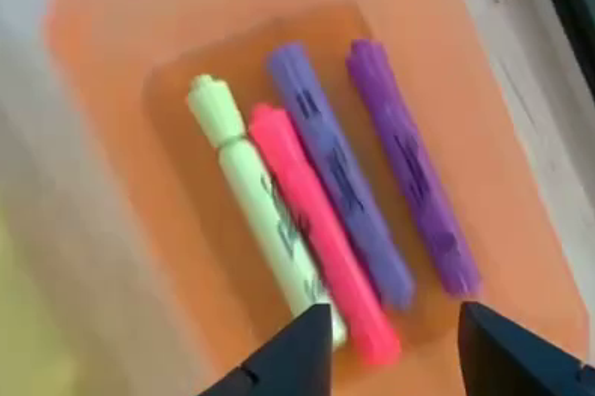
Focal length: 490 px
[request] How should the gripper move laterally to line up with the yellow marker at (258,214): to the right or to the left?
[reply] left
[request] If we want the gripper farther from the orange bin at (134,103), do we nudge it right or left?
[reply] right
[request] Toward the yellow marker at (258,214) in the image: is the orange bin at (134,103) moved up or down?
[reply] down
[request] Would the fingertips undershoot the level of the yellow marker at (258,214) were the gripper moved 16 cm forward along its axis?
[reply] no
